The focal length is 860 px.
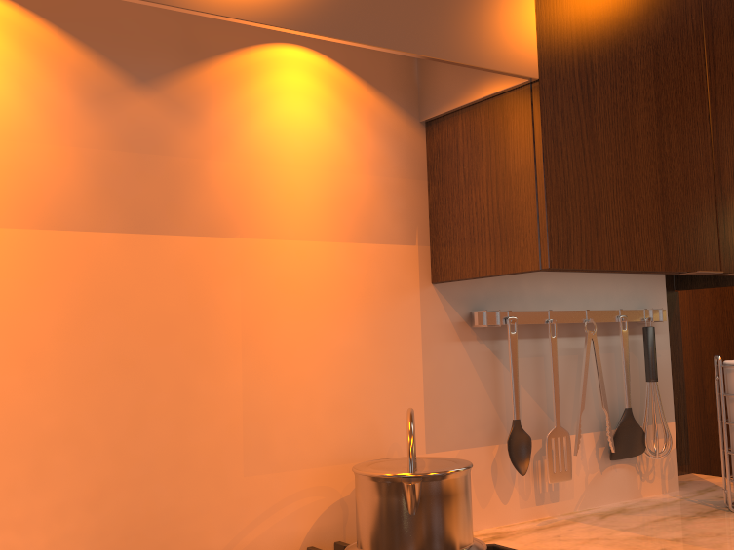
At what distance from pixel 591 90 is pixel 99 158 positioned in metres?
0.80

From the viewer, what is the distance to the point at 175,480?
1309 mm

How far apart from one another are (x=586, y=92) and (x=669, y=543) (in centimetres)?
77

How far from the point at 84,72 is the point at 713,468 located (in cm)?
310

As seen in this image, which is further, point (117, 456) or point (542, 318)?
point (542, 318)

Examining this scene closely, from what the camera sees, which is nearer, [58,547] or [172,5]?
[172,5]

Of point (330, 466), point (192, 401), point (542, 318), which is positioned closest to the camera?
point (192, 401)

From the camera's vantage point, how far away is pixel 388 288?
1.54m

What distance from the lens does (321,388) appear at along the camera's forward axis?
1454 millimetres

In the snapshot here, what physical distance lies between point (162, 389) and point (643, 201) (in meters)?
0.86

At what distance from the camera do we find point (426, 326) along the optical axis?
5.19 ft

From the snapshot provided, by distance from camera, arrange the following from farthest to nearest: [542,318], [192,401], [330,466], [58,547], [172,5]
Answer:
[542,318], [330,466], [192,401], [58,547], [172,5]

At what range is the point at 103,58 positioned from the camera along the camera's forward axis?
1.30 m

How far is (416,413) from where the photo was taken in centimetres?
155

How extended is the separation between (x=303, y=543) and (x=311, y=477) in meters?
0.10

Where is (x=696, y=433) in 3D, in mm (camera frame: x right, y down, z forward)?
(1383, 667, 3598)

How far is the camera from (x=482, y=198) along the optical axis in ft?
4.84

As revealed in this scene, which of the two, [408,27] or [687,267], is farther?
[687,267]

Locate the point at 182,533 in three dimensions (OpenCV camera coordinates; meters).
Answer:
(-0.27, 0.39, 1.31)

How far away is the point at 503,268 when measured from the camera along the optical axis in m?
1.43

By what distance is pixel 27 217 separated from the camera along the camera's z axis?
4.02ft

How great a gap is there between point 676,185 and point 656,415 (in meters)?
0.61

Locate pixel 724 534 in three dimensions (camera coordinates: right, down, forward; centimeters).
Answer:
(62, 45, 149)
